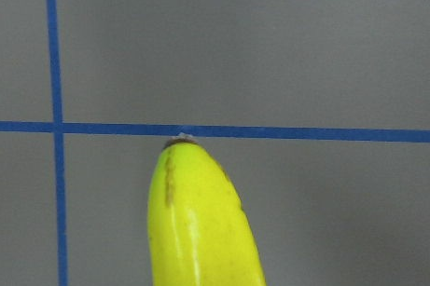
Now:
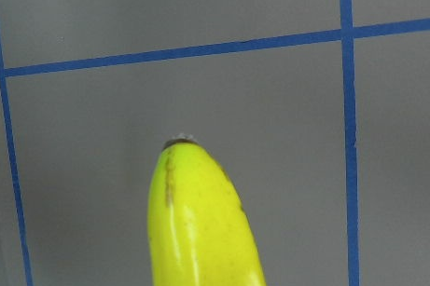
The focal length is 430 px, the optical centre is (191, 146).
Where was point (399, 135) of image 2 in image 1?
[100, 227]
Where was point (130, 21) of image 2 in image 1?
out of view
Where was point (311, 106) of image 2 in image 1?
[28, 191]
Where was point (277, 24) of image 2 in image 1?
[0, 109]
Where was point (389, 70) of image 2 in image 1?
[93, 166]
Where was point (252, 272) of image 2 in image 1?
moved
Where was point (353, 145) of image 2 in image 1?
[63, 232]
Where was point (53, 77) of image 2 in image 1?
out of view
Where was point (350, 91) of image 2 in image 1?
[61, 181]
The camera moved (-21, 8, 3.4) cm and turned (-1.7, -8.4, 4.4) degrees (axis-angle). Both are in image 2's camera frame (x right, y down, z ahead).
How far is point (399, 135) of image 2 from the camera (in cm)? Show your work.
In image 1: (100, 227)
Lens distortion: small
With the camera's turn undone = (100, 227) rotated by (1.7, 8.4, -4.4) degrees = (170, 217)
Parallax in x = 170 − 399 = -229 px
Pixels from centre = 170 − 191 = -21 px
Depth = (focal length × move right − pixels from centre × move ahead) / parallax = (430 × (-21) − (-21) × 3.4) / (-229) = (-9030 − (-71.4)) / (-229) = -8958.6 / (-229) = 39.1 cm
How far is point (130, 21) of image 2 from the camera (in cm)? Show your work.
In image 1: out of view, so can't triangulate
Depth by eye ≈ 46.4 cm
